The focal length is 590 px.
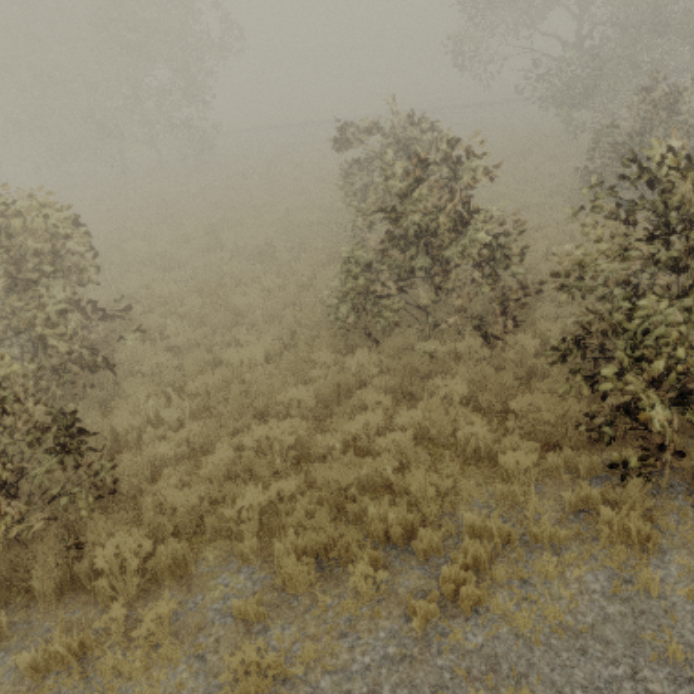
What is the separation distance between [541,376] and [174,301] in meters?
8.37

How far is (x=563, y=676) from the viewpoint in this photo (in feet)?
15.3

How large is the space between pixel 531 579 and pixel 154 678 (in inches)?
138

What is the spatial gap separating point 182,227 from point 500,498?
1522 centimetres

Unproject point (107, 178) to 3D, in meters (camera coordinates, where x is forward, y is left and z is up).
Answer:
(29.68, 11.84, 8.34)

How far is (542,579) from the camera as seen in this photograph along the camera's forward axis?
551 centimetres

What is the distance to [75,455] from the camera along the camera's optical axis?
262 inches

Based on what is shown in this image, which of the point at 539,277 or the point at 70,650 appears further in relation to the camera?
the point at 539,277

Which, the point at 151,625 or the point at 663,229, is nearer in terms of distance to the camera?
the point at 151,625

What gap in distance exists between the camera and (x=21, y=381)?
6.90 m

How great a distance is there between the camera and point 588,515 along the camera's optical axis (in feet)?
20.1

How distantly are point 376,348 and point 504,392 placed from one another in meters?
2.91

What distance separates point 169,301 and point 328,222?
725 cm

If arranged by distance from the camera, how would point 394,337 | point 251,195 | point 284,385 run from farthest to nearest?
point 251,195, point 394,337, point 284,385

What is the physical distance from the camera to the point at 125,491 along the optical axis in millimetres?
7449

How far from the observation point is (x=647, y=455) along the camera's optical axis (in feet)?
20.9

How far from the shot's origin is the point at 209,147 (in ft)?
98.4

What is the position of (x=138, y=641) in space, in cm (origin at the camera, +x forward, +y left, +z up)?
(524, 183, -261)

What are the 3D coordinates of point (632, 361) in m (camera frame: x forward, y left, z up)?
(6.00, -2.99, -0.16)

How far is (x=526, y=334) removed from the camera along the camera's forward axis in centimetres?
996

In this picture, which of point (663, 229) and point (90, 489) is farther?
point (90, 489)

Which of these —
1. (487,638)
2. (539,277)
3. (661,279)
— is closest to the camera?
(487,638)
